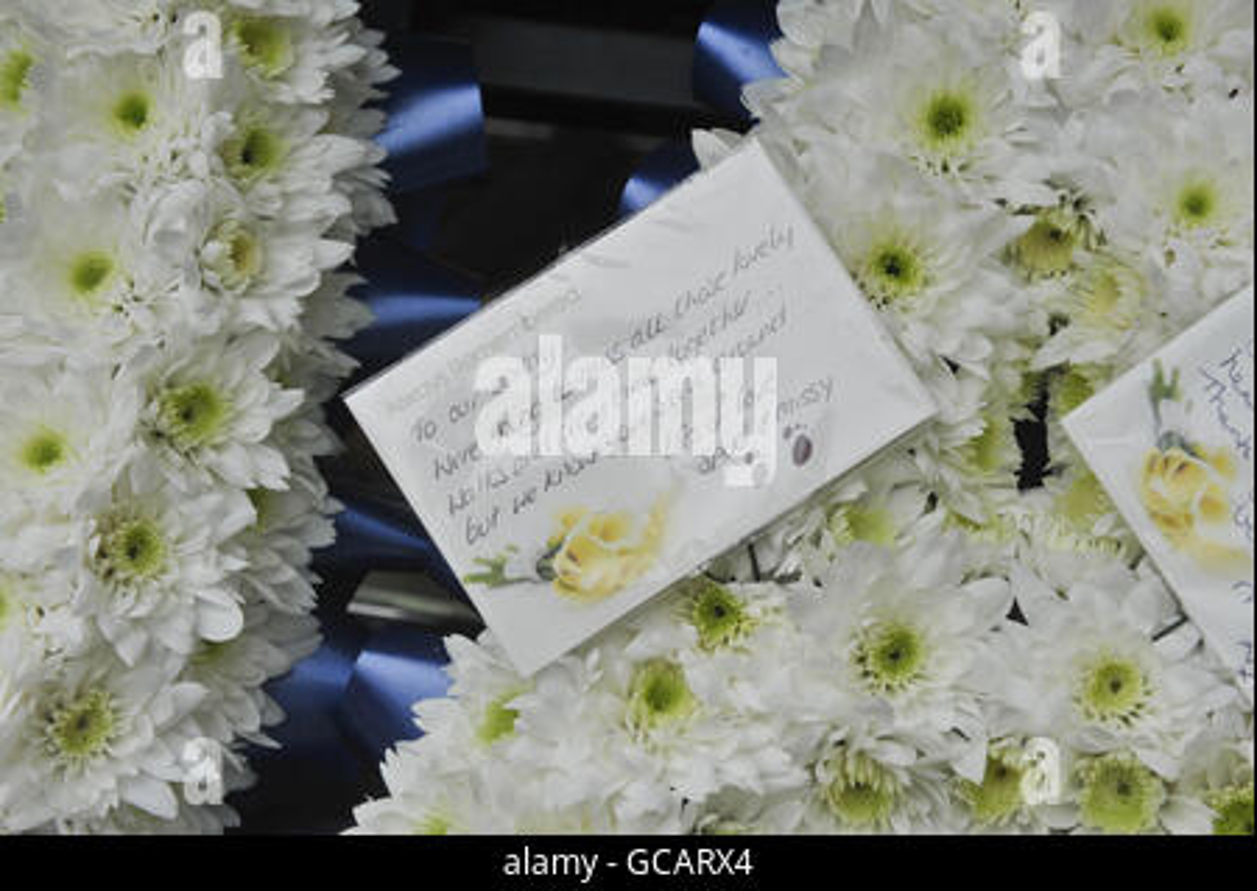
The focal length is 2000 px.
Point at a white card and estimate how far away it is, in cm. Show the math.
Pixel: (621, 322)
Opposite edges: (437, 540), (844, 277)
Size in pixels = √((844 − 437)² + (540 − 277)²) = 485 px
Real size ≈ 10.0 cm
Distance = focal length × real size / size in pixels = 2000 × 10.0 / 485 = 41.2 cm
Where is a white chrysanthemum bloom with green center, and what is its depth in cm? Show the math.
Pixel: (925, 107)
Opposite edges: (817, 74), (1034, 143)
Size in pixels = √((1034 − 817)² + (143 − 74)²) = 228 px
Real size ≈ 4.8 cm
Distance = focal length × real size / size in pixels = 2000 × 4.8 / 228 = 42.1 cm
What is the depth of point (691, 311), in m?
0.415
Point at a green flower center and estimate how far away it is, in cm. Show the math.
Pixel: (1118, 794)
Opposite edges: (1079, 775), (1160, 811)
Size in pixels = √((1160 − 1079)² + (811 − 775)²) = 89 px
Real size ≈ 1.8 cm
Distance = focal length × real size / size in pixels = 2000 × 1.8 / 89 = 40.4 cm
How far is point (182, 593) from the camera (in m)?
0.421
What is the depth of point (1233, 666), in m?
0.400
